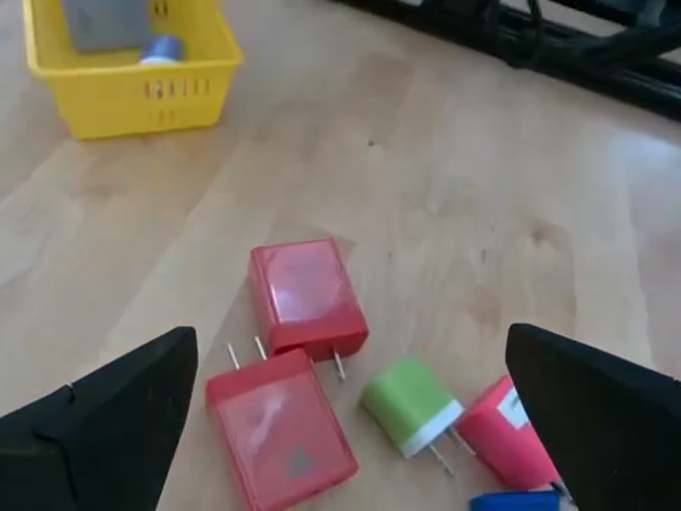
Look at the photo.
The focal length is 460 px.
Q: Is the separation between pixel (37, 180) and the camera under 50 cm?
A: Yes
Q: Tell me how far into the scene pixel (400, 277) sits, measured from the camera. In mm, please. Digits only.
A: 270
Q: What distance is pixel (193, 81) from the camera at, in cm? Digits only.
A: 26.3
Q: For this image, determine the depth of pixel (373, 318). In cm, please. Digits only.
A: 24.9
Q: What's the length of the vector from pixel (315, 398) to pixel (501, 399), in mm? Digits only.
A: 81
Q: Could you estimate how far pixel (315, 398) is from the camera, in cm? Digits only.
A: 18.5
